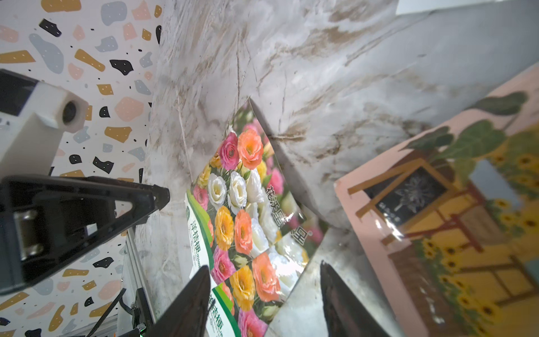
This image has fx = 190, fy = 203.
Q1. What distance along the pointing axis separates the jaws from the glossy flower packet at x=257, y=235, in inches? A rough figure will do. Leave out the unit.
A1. 2

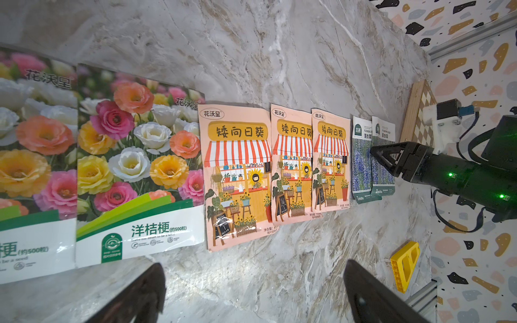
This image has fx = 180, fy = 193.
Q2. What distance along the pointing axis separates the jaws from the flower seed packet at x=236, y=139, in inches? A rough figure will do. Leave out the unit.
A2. 7

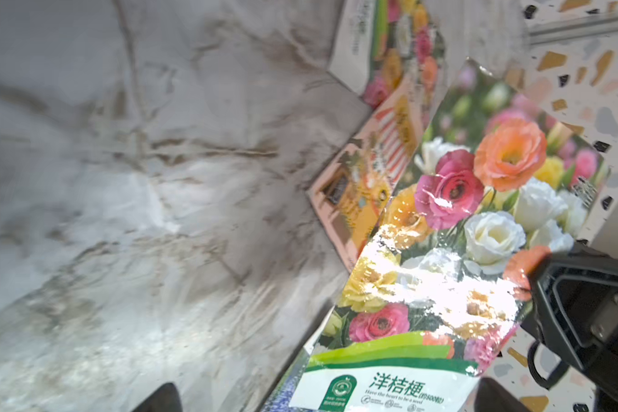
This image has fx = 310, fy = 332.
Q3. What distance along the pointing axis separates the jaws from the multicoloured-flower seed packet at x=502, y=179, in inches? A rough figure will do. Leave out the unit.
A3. 3

